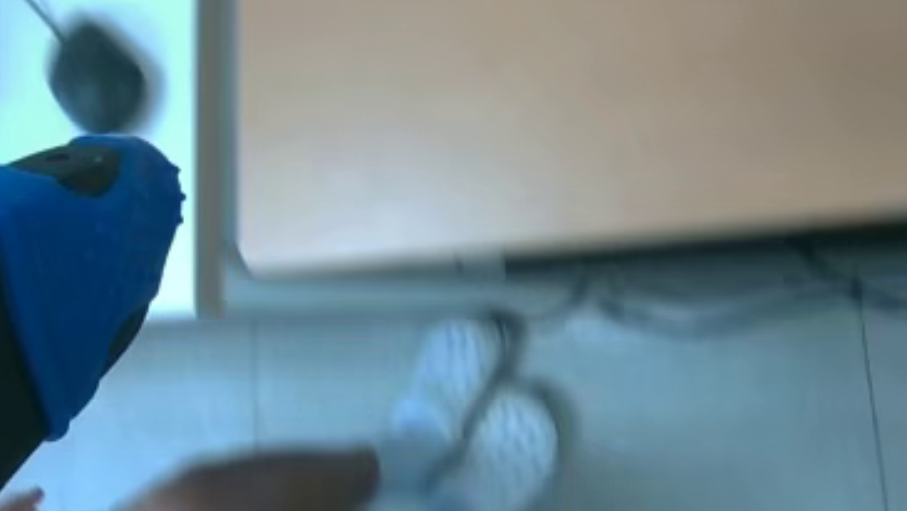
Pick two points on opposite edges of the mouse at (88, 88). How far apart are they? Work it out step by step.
Real size ≈ 5.8 cm
Opposite edges: (65, 112), (130, 47)
Size in the image = √((130 - 65)² + (112 - 47)²) = 92 px
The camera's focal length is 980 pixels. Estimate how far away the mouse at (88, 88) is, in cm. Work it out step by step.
Distance from the camera = focal length × real size / size in the image = 980 × 5.8 / 92 = 61.8 cm
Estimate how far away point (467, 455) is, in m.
1.25
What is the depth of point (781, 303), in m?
1.14
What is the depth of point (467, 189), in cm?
50.9
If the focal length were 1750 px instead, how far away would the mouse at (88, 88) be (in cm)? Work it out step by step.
Distance from the camera = focal length × real size / size in the image = 1750 × 5.8 / 92 = 110.3 cm
